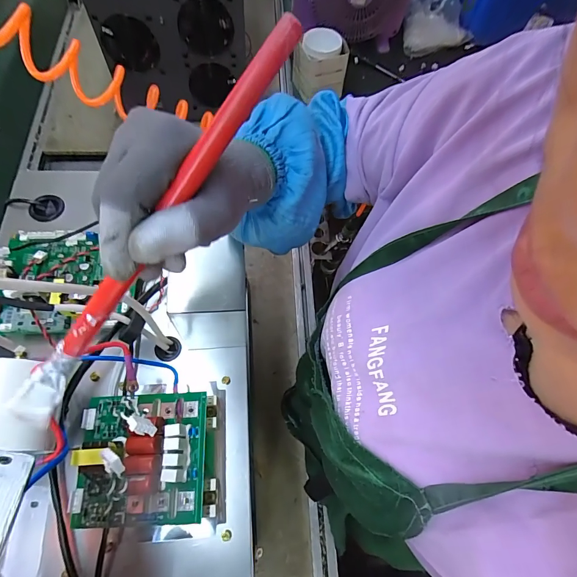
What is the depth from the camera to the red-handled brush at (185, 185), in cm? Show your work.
Edge pixels: (293, 15), (23, 418)
Actual size parallel to the image plane ≈ 27.1 cm
Apparent size = √((293 − 23)² + (418 − 15)²) = 485 px
Focal length ≈ 350 px
Depth = focal length × actual size ÷ apparent size = 350 × 27.1 ÷ 485 = 19.6 cm
